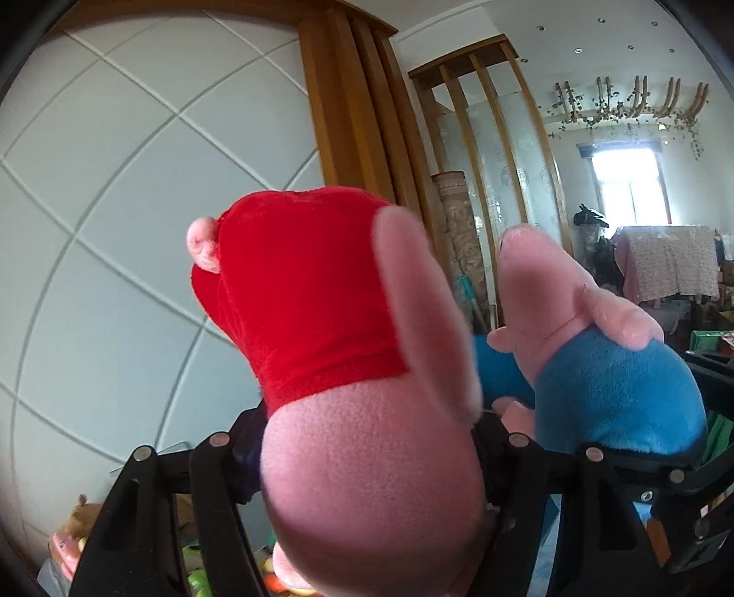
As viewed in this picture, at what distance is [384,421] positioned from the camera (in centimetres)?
6.6

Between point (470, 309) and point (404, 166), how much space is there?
2.225ft

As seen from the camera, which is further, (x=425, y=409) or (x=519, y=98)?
(x=519, y=98)

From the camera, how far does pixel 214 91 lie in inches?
22.03

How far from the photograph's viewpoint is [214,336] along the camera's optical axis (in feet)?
2.08

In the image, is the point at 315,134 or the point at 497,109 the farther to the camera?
the point at 497,109

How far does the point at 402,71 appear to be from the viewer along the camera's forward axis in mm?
1218

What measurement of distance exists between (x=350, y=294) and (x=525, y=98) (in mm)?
1663

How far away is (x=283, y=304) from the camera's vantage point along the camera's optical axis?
0.08 m

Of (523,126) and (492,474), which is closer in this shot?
(492,474)

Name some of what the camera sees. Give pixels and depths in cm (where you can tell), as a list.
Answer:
- red-dressed pig plush (316,294): 8.0 cm
- red pig (321,322): 7.9 cm
- panelled wall (114,184)

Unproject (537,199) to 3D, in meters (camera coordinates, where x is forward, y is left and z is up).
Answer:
(1.186, -0.893, 0.579)

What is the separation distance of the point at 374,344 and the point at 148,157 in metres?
0.78

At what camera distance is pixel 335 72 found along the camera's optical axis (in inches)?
29.26

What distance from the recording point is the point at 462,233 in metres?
1.22

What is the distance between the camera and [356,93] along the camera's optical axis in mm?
767

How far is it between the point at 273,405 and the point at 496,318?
1.60 meters

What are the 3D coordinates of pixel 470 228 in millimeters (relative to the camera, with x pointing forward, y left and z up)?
(1226, -496, 384)
